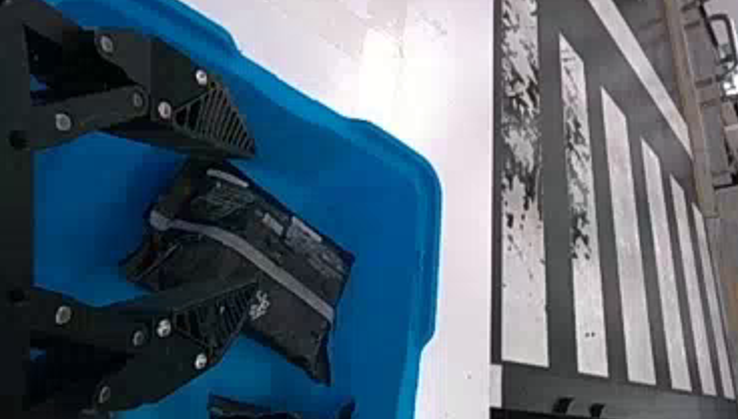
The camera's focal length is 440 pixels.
**Compute the depth of the point at x=552, y=83 in camera coordinates.
(A) 16 feet
(B) 9 feet**
B

**Guess how far the point at x=652, y=241 is from the lens.
(A) 30 feet
(B) 19 feet
(C) 12 feet**
C

**I'm trying to figure out if the black package located at x=289, y=237 or the point at x=668, y=81 is closer to the camera. Which?
(A) the point at x=668, y=81
(B) the black package located at x=289, y=237**
B

**What's the range from the camera to the point at x=566, y=311?
(A) 5 feet
(B) 7 feet
(C) 2 feet
(D) 3 feet**
B

**For this image, determine the depth of the point at x=544, y=15.
(A) 5 feet
(B) 9 feet**
B

